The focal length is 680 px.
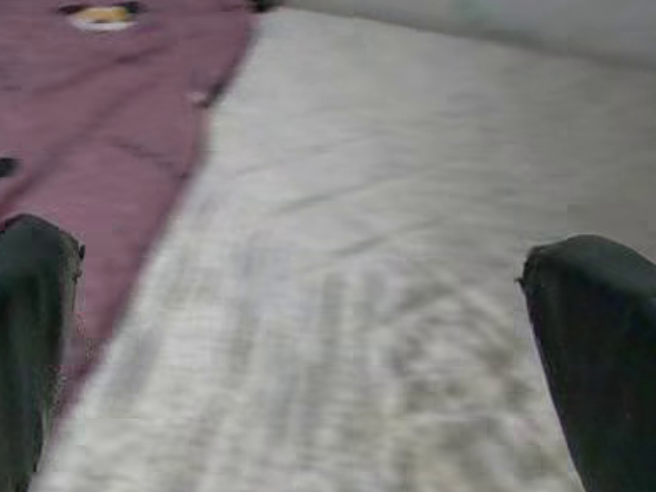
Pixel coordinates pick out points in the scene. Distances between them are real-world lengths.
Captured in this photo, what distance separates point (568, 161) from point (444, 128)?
17.6 cm

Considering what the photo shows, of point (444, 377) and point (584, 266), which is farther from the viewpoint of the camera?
point (444, 377)

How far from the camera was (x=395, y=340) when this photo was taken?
653 mm

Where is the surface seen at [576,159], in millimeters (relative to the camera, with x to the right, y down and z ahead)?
(350, -124, 1017)

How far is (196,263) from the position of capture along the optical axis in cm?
68.7

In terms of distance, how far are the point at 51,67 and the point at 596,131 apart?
83.0 cm

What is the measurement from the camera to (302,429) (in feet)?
1.81

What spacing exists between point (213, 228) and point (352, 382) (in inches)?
9.49

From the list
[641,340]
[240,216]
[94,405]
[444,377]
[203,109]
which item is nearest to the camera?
[641,340]

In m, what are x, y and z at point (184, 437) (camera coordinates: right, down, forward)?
(-0.111, 0.148, 0.525)

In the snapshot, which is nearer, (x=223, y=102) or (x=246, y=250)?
(x=246, y=250)

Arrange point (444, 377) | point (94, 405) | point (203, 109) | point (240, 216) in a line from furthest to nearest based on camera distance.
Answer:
point (203, 109), point (240, 216), point (444, 377), point (94, 405)

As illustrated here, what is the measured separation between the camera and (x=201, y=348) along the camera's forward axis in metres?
0.60

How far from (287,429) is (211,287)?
17.6 centimetres

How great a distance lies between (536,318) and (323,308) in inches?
22.34

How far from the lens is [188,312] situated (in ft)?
2.07

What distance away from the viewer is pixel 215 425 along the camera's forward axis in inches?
21.20

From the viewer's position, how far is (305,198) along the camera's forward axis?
2.680 feet

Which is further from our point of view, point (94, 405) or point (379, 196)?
point (379, 196)

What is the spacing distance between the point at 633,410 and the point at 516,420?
1.813 ft

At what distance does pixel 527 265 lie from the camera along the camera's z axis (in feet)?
0.36

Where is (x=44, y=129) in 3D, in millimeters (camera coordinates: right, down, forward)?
(-345, -141, 793)

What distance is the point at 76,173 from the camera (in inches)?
28.61
